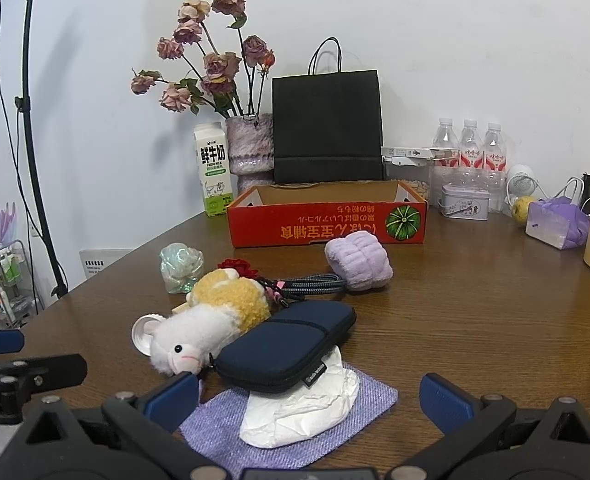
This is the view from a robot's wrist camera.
Estimate the distance that separates the surface at (x=327, y=93) and the surface at (x=19, y=347). I need it in cm.
around 72 centimeters
What is the distance between the camera and the surface at (x=327, y=93) in cm?
around 72 centimeters
If you stretched a string from the surface at (x=377, y=138) straight to the surface at (x=511, y=135), how long would it be in cm?
around 36 centimeters
